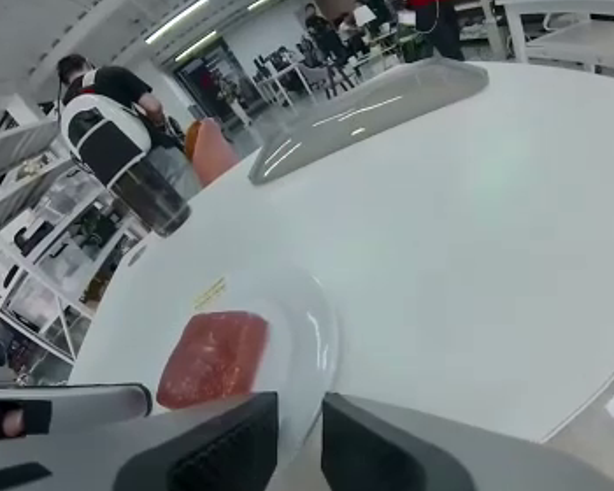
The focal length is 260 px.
Question: Which of the spot at (72, 195) and the spot at (169, 204) is at the front, depth-wise? Reply in plain English.
Answer: Between the spot at (169, 204) and the spot at (72, 195), the nearer to the camera turns out to be the spot at (169, 204).

Question: Who's farther from the camera here, the spot at (216, 377) or the spot at (228, 244)? Reply in plain English.
Answer: Between the spot at (216, 377) and the spot at (228, 244), the object deeper in the scene is the spot at (228, 244).

Question: From the viewpoint of this shot, is the spot at (346, 116) under 100 centimetres away?
Answer: Yes.

Question: Range to the spot at (532, 353)? Reply in plain English.
Answer: Looking through the camera, the spot at (532, 353) is about 8.9 centimetres away.

Question: What's the distance to the spot at (330, 139) from the camera position? Reply in plain English.
Answer: The estimated depth of the spot at (330, 139) from the camera is 36.8 centimetres.

